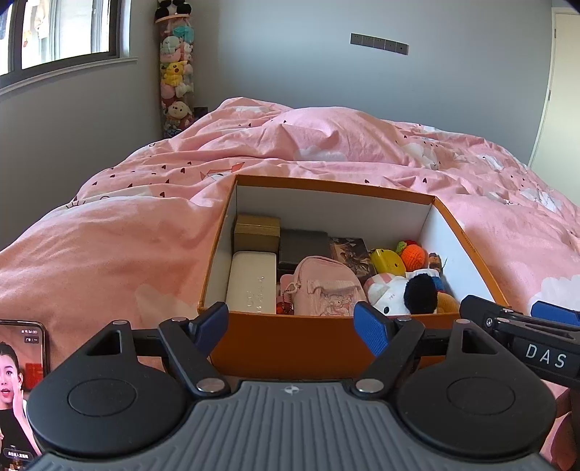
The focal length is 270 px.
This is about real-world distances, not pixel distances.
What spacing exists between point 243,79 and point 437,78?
1484 millimetres

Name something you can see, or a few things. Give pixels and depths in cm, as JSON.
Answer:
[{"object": "pink duvet", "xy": [109, 236], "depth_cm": 23.8}, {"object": "gold box", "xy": [256, 232], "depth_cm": 34.7}, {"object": "open orange box", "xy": [276, 348], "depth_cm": 21.2}, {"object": "white case", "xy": [250, 283], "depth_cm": 31.5}, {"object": "pink pouch", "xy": [326, 290], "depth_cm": 27.4}, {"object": "yellow toy", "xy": [387, 262], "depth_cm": 36.0}]

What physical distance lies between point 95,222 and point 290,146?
53.9 centimetres

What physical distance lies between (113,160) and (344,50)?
1.728 metres

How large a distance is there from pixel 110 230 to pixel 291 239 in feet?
0.769

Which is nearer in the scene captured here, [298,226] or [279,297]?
[279,297]

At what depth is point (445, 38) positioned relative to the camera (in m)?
1.352

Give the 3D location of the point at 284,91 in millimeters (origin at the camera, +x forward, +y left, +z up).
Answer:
(1798, 55, 1117)

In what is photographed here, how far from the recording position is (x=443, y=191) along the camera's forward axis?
531 millimetres

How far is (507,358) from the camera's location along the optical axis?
0.057 metres

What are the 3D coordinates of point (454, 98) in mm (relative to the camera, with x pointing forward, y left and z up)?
(1626, -1275, 1123)

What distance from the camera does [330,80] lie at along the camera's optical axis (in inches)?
67.69

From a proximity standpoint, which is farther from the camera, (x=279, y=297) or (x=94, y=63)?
(x=94, y=63)

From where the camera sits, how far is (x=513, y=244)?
328mm

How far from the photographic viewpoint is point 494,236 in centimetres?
34.9

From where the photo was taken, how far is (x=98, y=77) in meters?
1.022

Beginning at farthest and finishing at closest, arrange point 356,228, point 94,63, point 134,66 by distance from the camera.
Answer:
1. point 134,66
2. point 94,63
3. point 356,228

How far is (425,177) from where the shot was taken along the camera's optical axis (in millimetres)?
555
